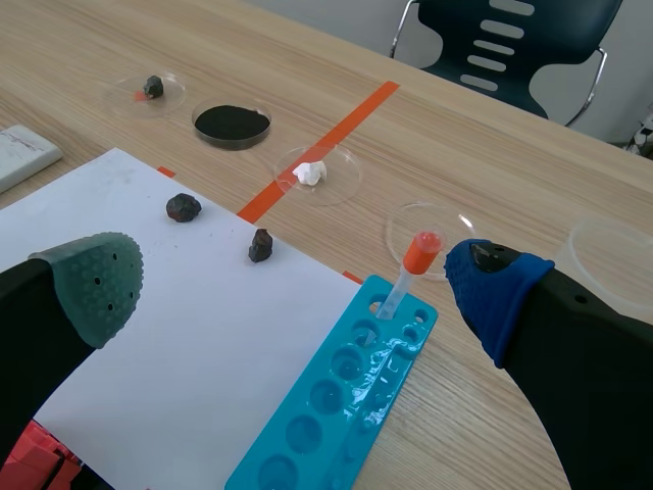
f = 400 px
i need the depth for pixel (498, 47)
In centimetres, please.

107.7 cm

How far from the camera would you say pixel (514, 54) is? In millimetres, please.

1071 mm

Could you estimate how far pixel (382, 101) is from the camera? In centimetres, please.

52.7 cm

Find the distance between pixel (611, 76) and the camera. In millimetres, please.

1506 mm

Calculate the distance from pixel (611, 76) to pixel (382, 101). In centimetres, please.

147.2 cm

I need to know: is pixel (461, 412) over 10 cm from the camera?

yep

